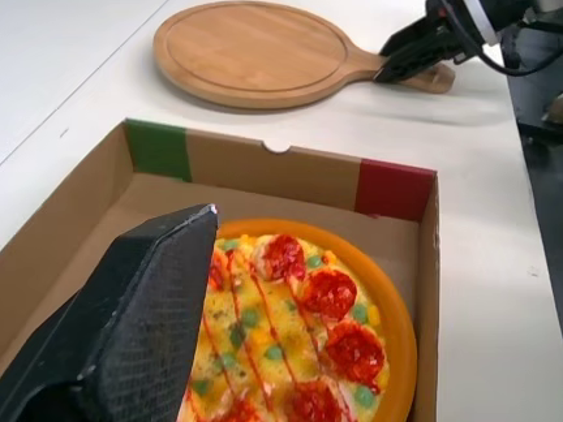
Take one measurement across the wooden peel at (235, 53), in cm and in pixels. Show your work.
True size: about 21.4 cm
Edge pixels: (155, 48), (381, 63)
Size in pixels = sqrt((381 - 155)^2 + (63 - 48)^2) = 226 px
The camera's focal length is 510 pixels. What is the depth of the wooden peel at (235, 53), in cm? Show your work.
Distance = focal length * true size / size in pixels = 510 * 21.4 / 226 = 48.3 cm
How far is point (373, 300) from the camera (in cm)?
28.7
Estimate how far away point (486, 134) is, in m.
0.461
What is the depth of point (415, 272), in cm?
33.6
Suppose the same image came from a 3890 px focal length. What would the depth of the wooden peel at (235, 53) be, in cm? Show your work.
Distance = focal length * true size / size in pixels = 3890 * 21.4 / 226 = 368.3 cm
